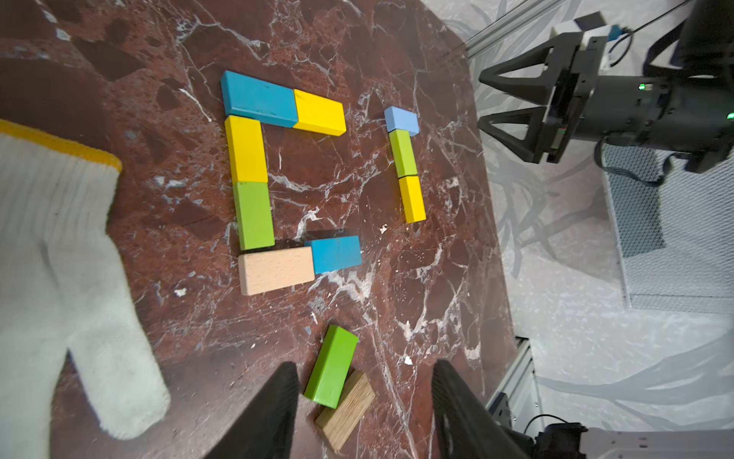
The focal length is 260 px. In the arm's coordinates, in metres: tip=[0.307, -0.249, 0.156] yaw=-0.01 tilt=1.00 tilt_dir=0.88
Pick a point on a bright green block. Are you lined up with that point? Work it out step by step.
Bright green block: at (401, 144)
Going straight down, the gripper lands at: (233, 334)
Error right in the image: about 0.188 m
Error up in the image: about 0.220 m
Image right, in the arm's axes = (cos(yaw), sin(yaw)) = (cos(-0.01), sin(-0.01)) = (1.000, -0.010)
Image up, in the arm's axes = (-sin(yaw), cos(yaw)) = (0.010, 1.000)
Move = error right * image right + error up * image up = 0.188 * (1.000, -0.010) + 0.220 * (0.010, 1.000) = (0.190, 0.218) m
Goal = tip + move = (0.307, -0.249) + (0.190, 0.218) = (0.497, -0.031) m
Length of the move = sqrt(0.190^2 + 0.218^2) = 0.289 m
Lined up (within 0.02 m)? 0.289 >= 0.02, so no
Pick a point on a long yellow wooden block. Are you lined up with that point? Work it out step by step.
Long yellow wooden block: at (411, 193)
Going straight down, the gripper lands at: (233, 334)
Error right in the image: about 0.209 m
Error up in the image: about 0.157 m
Image right, in the arm's axes = (cos(yaw), sin(yaw)) = (cos(-0.01), sin(-0.01)) = (1.000, -0.010)
Image up, in the arm's axes = (-sin(yaw), cos(yaw)) = (0.010, 1.000)
Move = error right * image right + error up * image up = 0.209 * (1.000, -0.010) + 0.157 * (0.010, 1.000) = (0.211, 0.155) m
Goal = tip + move = (0.307, -0.249) + (0.211, 0.155) = (0.518, -0.094) m
Length of the move = sqrt(0.211^2 + 0.155^2) = 0.262 m
Lined up (within 0.02 m)? 0.262 >= 0.02, so no
